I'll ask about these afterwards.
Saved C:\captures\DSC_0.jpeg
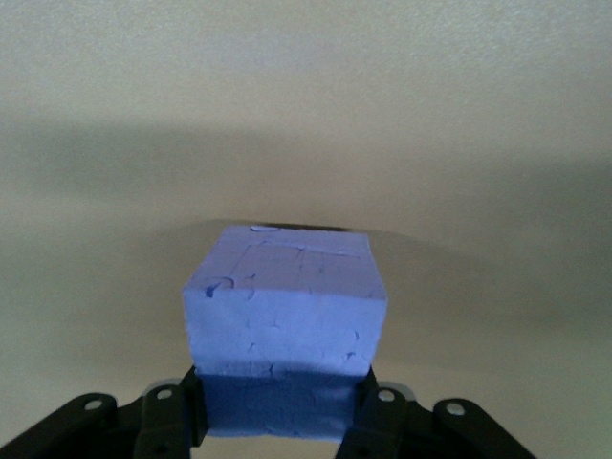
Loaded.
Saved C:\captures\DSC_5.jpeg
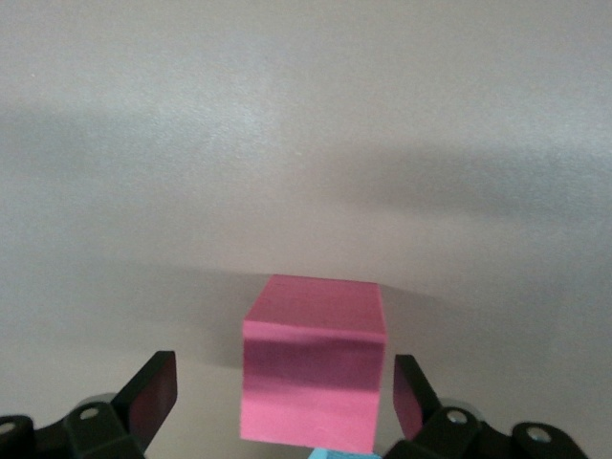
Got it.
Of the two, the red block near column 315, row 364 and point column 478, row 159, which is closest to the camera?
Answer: the red block near column 315, row 364
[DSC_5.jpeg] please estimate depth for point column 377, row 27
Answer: 18.1 cm
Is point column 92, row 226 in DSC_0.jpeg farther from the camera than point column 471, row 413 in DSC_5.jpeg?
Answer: yes
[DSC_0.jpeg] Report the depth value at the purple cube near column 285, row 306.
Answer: 11.9 cm
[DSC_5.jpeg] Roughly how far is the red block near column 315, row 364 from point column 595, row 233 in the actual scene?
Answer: 15.9 cm
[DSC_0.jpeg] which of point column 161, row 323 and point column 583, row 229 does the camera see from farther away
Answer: point column 161, row 323
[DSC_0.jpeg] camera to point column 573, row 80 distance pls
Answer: 15.2 cm
